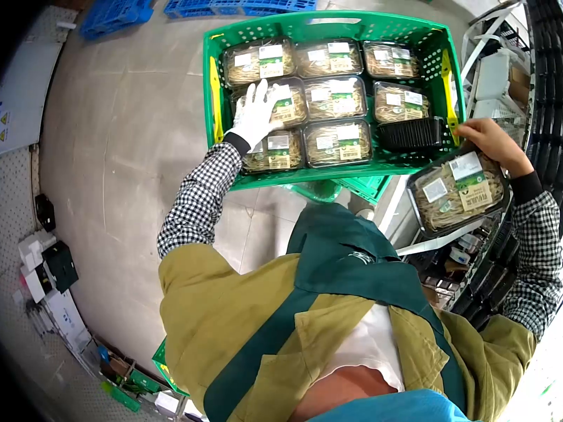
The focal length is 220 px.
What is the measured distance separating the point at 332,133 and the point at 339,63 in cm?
20.2

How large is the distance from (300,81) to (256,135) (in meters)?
0.19

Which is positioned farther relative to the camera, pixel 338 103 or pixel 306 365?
pixel 338 103

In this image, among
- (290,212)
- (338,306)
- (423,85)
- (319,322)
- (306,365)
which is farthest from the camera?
(290,212)

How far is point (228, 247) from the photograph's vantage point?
155.7 cm

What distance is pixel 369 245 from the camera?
0.49 metres

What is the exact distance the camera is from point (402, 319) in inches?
7.25

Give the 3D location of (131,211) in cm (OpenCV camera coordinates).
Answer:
(-132.4, 0.2, 158.1)

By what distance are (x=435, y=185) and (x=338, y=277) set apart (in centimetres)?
23.3

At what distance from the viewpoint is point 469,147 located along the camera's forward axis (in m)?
0.25

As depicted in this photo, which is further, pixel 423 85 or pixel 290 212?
pixel 290 212

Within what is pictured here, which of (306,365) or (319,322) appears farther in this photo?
(319,322)

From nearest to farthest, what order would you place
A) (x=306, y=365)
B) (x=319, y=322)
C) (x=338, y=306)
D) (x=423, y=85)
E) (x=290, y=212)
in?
1. (x=306, y=365)
2. (x=319, y=322)
3. (x=338, y=306)
4. (x=423, y=85)
5. (x=290, y=212)

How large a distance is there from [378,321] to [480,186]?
0.26m

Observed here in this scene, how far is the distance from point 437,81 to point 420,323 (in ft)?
1.96

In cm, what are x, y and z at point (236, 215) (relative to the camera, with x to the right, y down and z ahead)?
(-30.8, 2.8, 147.1)

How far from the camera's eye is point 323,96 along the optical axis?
50.2 centimetres

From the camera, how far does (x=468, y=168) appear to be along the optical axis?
0.25m

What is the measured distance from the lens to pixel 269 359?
0.16 m

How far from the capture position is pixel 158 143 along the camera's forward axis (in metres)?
1.33

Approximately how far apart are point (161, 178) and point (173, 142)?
11.20 inches

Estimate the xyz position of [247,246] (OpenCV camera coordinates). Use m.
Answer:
(-0.246, 0.249, 1.526)

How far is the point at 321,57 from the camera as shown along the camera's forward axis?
18.35 inches
